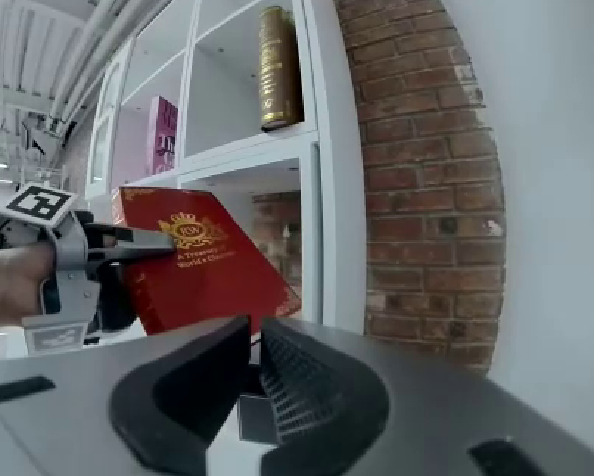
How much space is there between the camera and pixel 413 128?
0.47 meters

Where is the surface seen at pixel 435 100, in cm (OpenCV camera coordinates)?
(33.8, -30.8, 43.8)

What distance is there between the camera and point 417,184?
48.0cm

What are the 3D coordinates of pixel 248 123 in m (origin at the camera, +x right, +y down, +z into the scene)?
(-0.123, -0.304, 0.531)

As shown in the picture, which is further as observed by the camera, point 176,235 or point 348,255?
point 348,255

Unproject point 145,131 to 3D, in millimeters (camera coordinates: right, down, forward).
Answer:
(-538, -378, 628)

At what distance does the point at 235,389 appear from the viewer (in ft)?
0.33

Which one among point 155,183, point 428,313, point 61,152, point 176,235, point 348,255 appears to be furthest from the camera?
point 61,152

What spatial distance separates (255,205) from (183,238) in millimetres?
418

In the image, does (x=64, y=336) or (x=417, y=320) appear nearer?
(x=64, y=336)

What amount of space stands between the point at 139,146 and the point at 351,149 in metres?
0.71

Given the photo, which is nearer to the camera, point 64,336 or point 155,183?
point 64,336

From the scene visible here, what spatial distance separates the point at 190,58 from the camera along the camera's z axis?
0.36 m

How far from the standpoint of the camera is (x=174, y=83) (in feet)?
1.58

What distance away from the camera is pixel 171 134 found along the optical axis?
51.3 cm

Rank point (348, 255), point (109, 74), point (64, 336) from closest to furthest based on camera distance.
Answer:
1. point (64, 336)
2. point (348, 255)
3. point (109, 74)

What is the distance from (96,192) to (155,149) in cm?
36.9

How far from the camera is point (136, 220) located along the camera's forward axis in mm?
239

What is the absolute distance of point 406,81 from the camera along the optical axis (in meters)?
0.46

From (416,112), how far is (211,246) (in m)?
0.53

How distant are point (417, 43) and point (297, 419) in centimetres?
73.8

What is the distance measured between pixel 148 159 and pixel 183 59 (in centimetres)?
27.4

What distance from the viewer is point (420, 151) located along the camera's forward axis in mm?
469
